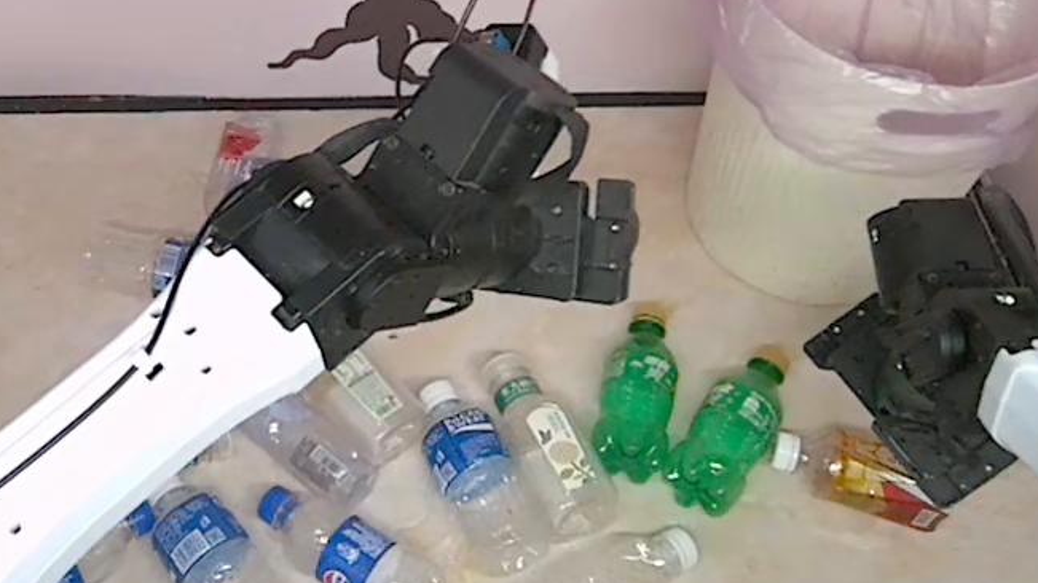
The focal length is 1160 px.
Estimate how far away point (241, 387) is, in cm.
47.6
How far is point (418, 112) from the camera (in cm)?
52.4
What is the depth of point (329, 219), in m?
0.492
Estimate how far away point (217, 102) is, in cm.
126.2
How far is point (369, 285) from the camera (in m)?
0.476
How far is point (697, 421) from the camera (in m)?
0.953
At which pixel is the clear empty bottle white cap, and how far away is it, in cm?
(598, 579), 89.3 cm
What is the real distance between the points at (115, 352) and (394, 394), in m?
0.501
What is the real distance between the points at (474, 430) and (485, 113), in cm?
47.7
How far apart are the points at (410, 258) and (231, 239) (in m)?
0.077
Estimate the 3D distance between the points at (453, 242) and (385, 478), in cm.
46.4
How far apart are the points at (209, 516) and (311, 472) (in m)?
0.090
